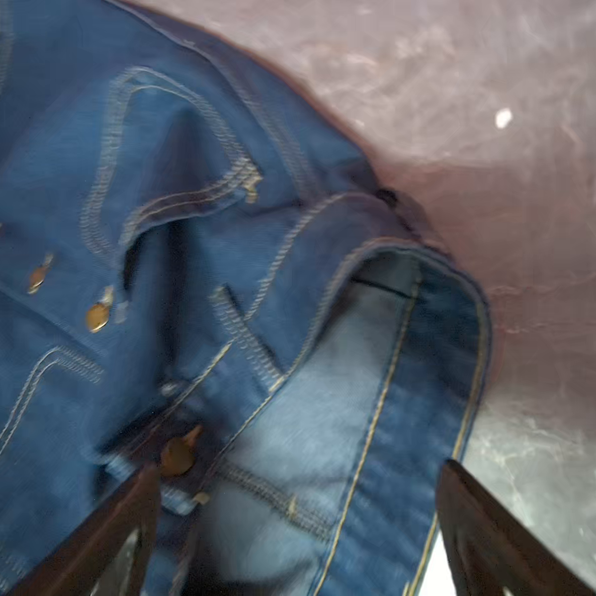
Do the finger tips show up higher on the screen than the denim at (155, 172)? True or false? false
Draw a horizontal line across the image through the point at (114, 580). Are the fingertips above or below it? above
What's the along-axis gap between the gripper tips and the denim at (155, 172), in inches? 5.5 in
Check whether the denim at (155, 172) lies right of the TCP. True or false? false
